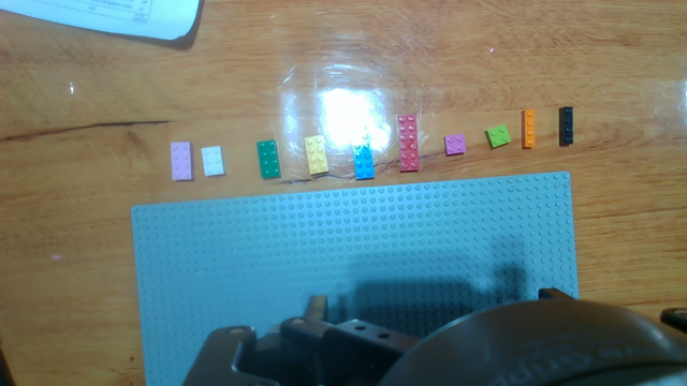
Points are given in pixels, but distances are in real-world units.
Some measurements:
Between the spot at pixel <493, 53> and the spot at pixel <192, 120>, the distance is 10.6 inches.
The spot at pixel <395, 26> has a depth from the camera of 16.7 inches.
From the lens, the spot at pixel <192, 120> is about 16.8 inches away.
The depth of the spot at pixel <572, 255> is 16.6 inches.
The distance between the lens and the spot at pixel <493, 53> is 16.7 inches.
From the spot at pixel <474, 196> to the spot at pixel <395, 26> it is 6.5 inches.
